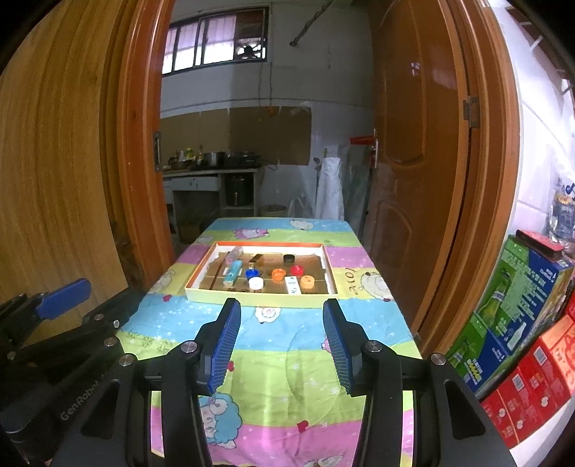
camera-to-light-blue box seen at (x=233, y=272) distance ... 0.5 m
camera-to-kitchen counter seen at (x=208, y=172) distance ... 1.9 m
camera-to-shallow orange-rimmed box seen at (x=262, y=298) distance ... 0.4 m
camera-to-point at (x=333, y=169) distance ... 1.6 m
